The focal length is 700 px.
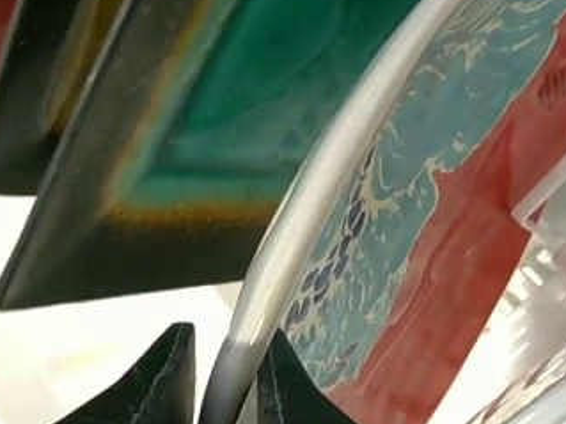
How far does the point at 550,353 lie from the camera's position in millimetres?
310

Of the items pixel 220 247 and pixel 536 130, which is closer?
pixel 536 130

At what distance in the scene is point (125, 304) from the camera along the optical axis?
1.358ft

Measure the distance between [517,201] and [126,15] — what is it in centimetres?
15.9

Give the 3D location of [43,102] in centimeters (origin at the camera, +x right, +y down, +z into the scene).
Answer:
(-7.1, -3.2, 20.5)

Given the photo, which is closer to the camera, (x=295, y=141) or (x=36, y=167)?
(x=36, y=167)

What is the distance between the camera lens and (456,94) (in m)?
0.196

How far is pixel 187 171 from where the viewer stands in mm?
226

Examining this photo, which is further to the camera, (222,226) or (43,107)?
(222,226)

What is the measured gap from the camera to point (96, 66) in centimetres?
17.0

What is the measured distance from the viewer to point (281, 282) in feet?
0.443

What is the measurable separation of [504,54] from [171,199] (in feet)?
0.365

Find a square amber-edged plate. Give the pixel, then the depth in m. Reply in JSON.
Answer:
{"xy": [86, 9], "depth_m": 0.192}

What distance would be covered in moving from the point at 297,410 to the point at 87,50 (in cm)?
14.4

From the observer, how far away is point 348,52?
226 millimetres

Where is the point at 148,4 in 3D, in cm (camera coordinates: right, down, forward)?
(-3.2, -4.9, 16.7)

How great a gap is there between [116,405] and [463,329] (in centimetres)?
20.0

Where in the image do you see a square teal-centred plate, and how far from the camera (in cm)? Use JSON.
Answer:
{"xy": [272, 64], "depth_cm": 21.3}

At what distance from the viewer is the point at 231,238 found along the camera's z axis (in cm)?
26.5
